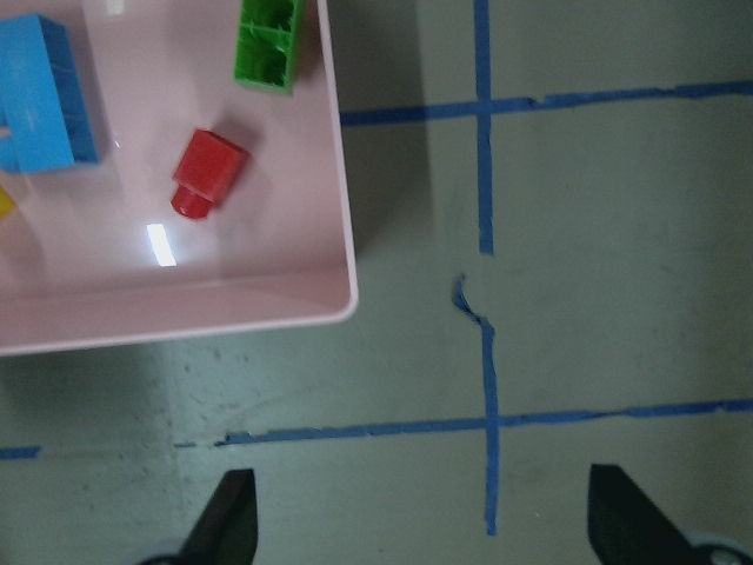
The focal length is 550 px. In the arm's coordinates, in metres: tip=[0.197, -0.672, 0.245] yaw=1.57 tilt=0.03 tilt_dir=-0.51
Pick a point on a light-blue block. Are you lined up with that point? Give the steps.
Light-blue block: pixel (42, 111)
Going straight down, the gripper lands at: (400, 313)
Offset right in the picture ≈ -0.225 m
Offset up in the picture ≈ 0.145 m
Picture right, in the arm's axes = (cos(yaw), sin(yaw)) = (cos(1.57), sin(1.57)) = (0.001, 1.000)
Picture up, in the arm's axes = (-sin(yaw), cos(yaw)) = (-1.000, 0.001)
Move = offset right × picture right + offset up × picture up = -0.225 × (0.001, 1.000) + 0.145 × (-1.000, 0.001) = (-0.145, -0.225) m
New position = tip + move = (0.197, -0.672) + (-0.145, -0.225) = (0.052, -0.897) m
Distance to move = √((-0.145)² + (-0.225)²) = 0.268 m
Lined up (within 0.02 m)? 0.268 ≥ 0.02, so no
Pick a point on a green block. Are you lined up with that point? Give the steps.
Green block: pixel (271, 22)
Going straight down, the gripper lands at: (400, 313)
Offset right in the picture ≈ -0.078 m
Offset up in the picture ≈ 0.195 m
Picture right, in the arm's axes = (cos(yaw), sin(yaw)) = (cos(1.57), sin(1.57)) = (0.001, 1.000)
Picture up, in the arm's axes = (-sin(yaw), cos(yaw)) = (-1.000, 0.001)
Move = offset right × picture right + offset up × picture up = -0.078 × (0.001, 1.000) + 0.195 × (-1.000, 0.001) = (-0.195, -0.078) m
New position = tip + move = (0.197, -0.672) + (-0.195, -0.078) = (0.002, -0.750) m
Distance to move = √((-0.195)² + (-0.078)²) = 0.210 m
Lined up (within 0.02 m)? 0.210 ≥ 0.02, so no
